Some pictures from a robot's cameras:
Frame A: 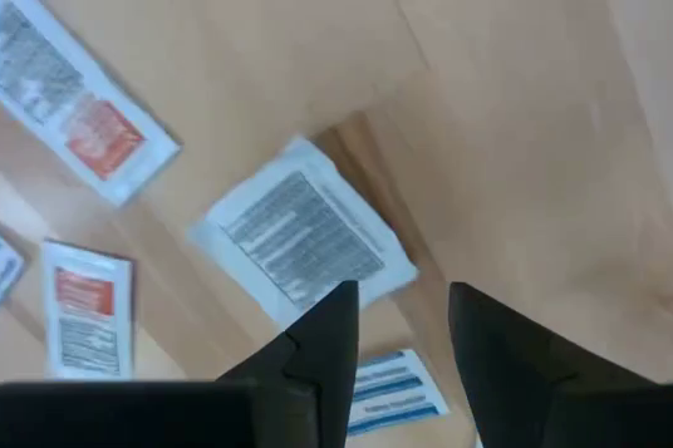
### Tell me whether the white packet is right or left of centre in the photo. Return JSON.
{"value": "left"}

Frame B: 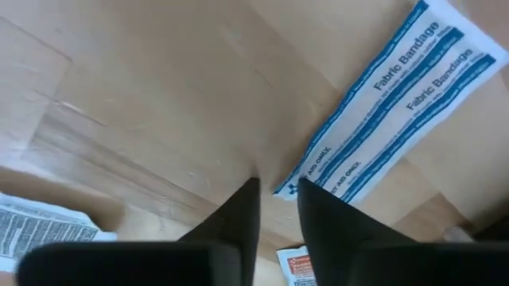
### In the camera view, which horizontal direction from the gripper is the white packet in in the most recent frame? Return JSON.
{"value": "right"}

